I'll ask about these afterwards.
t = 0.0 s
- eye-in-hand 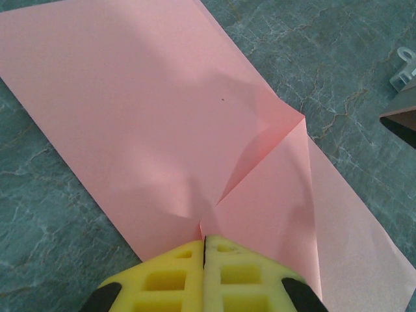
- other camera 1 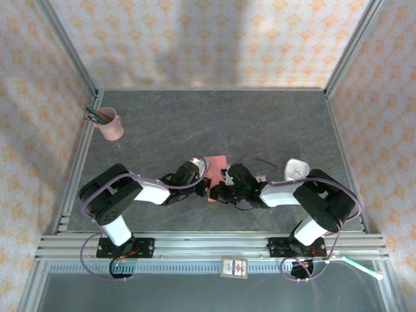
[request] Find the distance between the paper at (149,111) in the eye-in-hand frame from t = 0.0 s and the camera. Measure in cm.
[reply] 10.6
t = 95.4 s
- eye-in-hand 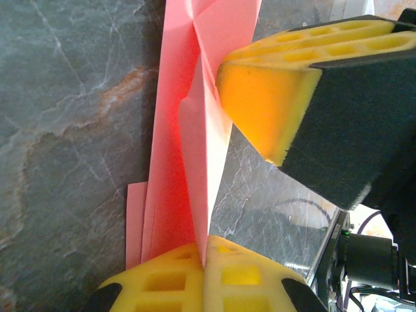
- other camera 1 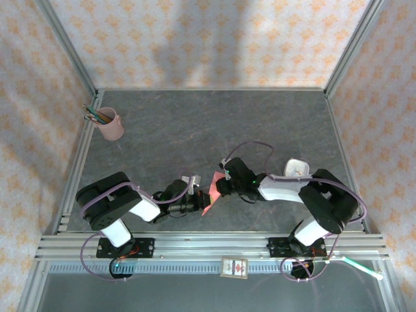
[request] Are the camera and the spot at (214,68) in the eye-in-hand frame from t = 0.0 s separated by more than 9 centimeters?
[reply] Yes
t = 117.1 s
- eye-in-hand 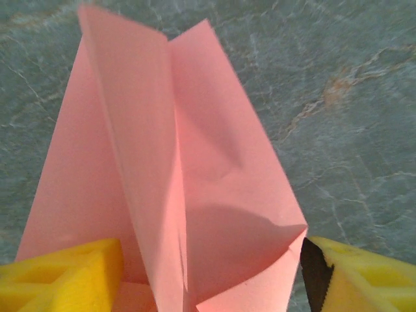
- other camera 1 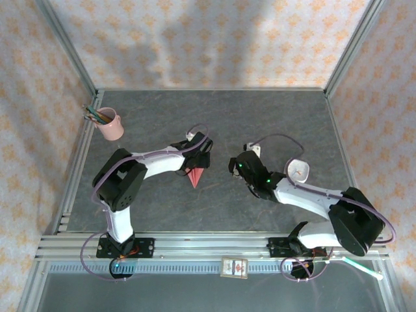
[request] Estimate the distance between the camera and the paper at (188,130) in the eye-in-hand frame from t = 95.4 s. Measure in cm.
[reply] 8.6
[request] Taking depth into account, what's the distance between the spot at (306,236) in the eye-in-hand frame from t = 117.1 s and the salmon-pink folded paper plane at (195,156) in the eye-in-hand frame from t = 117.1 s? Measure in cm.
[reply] 6.0
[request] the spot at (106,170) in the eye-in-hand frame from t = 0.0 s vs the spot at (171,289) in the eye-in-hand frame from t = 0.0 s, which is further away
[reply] spot at (106,170) in the eye-in-hand frame from t = 0.0 s
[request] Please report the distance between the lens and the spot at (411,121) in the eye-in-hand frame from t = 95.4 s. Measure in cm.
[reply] 7.0
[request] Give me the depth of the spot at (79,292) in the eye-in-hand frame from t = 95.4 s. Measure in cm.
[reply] 6.6
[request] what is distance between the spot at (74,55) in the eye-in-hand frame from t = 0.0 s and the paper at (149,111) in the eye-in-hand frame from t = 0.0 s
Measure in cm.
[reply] 3.7
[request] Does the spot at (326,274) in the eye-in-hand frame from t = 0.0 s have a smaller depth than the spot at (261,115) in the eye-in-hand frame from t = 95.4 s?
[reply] No
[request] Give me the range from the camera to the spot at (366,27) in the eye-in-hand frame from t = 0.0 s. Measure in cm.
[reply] 18.7
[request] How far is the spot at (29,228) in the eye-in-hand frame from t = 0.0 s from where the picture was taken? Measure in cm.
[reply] 8.0
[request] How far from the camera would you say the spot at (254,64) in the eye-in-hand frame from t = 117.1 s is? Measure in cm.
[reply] 11.7
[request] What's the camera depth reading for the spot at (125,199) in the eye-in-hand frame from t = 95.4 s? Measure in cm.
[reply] 7.8
